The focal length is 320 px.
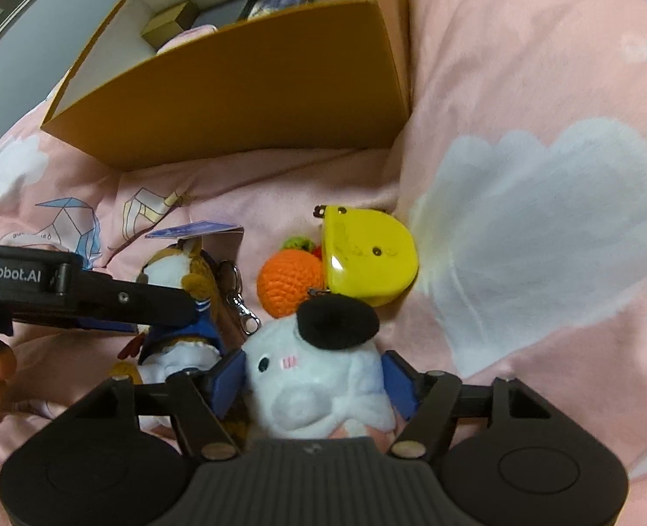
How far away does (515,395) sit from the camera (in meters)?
0.08

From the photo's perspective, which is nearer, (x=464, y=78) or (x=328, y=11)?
(x=328, y=11)

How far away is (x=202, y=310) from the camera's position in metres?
0.16

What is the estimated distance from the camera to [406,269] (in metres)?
0.16

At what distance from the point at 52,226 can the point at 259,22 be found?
27.5 centimetres

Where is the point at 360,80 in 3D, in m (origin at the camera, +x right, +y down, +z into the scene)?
(0.019, -0.089, 0.140)

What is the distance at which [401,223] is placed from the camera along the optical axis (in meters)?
0.17

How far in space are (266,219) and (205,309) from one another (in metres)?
0.07

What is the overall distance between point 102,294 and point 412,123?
0.17m

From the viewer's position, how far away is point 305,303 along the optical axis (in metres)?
0.14

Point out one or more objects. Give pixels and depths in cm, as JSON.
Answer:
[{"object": "open orange cardboard box", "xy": [242, 84], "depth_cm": 15.2}, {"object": "white plush", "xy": [316, 378], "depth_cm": 12.4}, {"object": "orange crocheted ball", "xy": [288, 283], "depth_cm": 16.2}, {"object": "yellow case", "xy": [368, 257], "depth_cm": 15.7}]

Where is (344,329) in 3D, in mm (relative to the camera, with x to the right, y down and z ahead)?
(9, 28, 133)

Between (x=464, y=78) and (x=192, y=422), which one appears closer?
(x=192, y=422)

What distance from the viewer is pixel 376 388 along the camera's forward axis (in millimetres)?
126

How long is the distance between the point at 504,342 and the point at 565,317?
1.28 inches

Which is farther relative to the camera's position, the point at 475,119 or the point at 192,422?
the point at 475,119

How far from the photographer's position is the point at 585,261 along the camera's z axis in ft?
0.27

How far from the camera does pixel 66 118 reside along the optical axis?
0.18m
